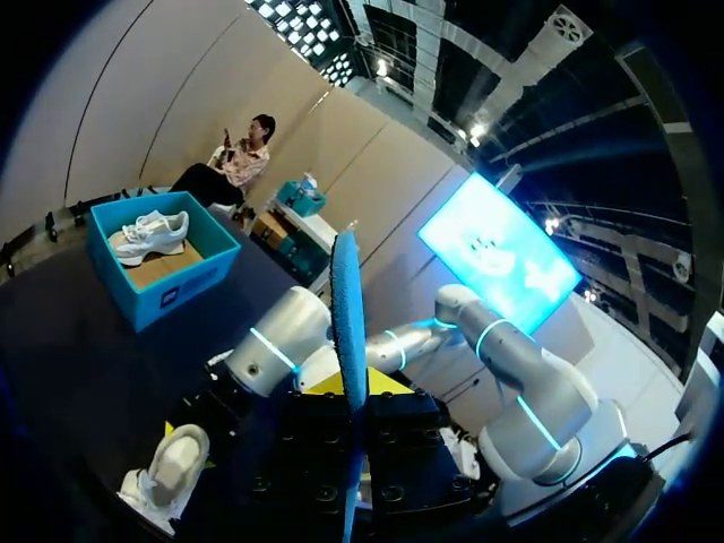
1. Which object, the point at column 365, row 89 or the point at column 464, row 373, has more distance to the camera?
The point at column 365, row 89.
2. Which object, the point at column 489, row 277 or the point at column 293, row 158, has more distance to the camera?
The point at column 293, row 158.
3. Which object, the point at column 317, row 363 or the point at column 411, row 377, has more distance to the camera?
The point at column 411, row 377.
